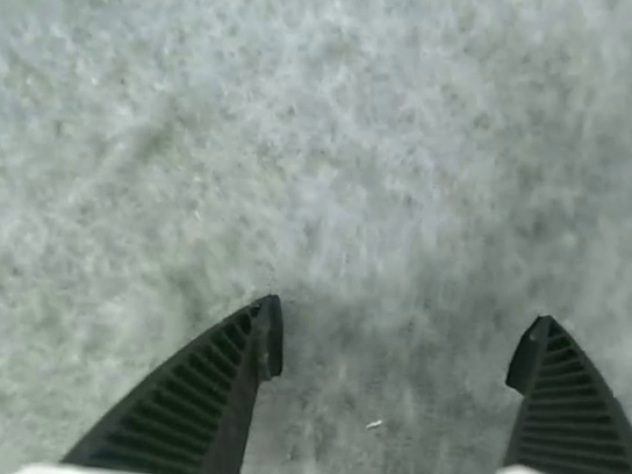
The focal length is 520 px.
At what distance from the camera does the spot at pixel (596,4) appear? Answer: approximately 12.3 centimetres
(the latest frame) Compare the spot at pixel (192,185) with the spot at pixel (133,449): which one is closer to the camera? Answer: the spot at pixel (133,449)
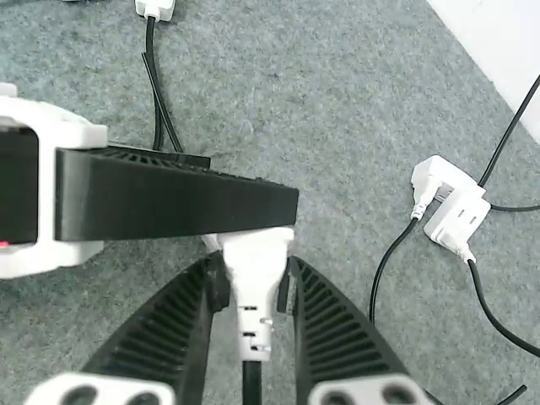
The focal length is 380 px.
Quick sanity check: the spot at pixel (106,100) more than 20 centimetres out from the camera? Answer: yes
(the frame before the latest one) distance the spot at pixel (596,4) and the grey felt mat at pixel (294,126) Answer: approximately 7.8 centimetres
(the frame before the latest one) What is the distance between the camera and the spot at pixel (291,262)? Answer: approximately 12.2 centimetres
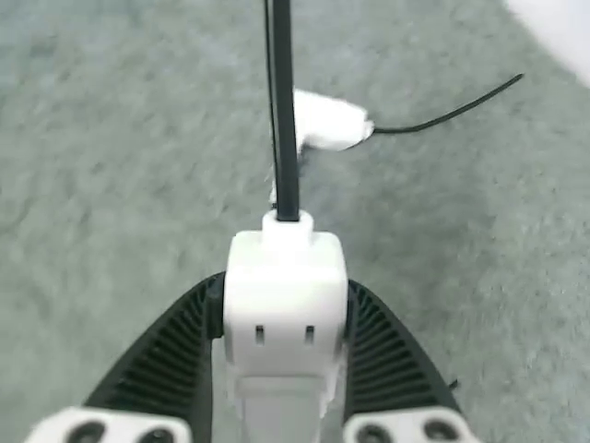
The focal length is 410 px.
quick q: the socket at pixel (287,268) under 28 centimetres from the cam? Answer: yes
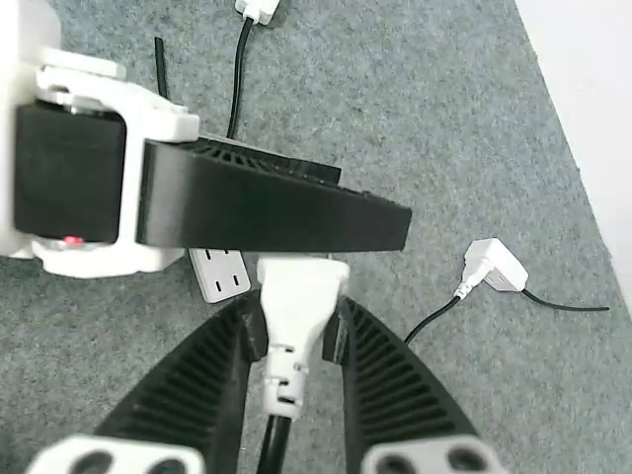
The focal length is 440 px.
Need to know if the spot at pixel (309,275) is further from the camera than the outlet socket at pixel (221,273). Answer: no
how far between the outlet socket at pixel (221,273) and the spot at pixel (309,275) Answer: approximately 18.1 centimetres
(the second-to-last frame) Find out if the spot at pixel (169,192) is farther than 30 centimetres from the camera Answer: no
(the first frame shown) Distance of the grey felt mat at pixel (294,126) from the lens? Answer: approximately 12.0 centimetres
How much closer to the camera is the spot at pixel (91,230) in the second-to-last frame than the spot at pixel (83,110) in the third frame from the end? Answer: 5.7 centimetres
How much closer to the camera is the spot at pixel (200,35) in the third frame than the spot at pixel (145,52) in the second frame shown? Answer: 7.1 centimetres
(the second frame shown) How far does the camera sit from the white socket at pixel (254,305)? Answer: approximately 12.3 centimetres
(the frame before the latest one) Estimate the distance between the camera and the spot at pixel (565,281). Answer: approximately 30.9 centimetres
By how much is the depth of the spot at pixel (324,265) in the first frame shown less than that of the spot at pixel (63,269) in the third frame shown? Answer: 9.7 centimetres
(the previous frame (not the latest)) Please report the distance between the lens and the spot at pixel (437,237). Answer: approximately 28.1 centimetres
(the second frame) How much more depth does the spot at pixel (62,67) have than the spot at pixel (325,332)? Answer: approximately 19.1 centimetres
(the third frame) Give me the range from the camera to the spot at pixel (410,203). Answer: approximately 27.6 centimetres
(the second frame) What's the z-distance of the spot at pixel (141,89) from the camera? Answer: approximately 30.0 centimetres
